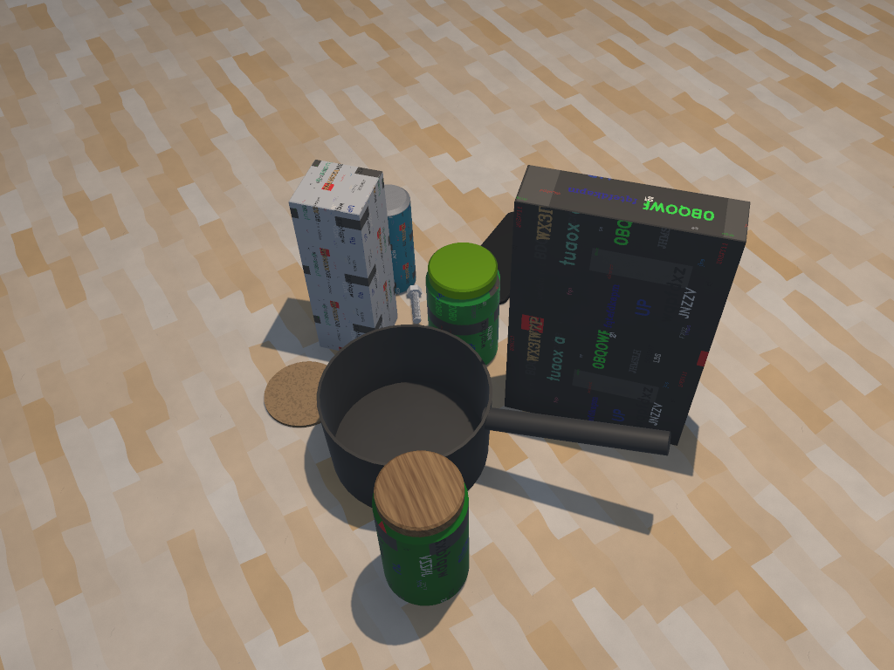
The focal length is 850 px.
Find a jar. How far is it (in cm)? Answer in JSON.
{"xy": [422, 527], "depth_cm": 66.5}
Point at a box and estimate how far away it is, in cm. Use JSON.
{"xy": [615, 297], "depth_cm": 74.3}
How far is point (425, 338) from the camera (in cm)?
87.9
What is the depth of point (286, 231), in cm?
110.6
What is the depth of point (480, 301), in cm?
86.2
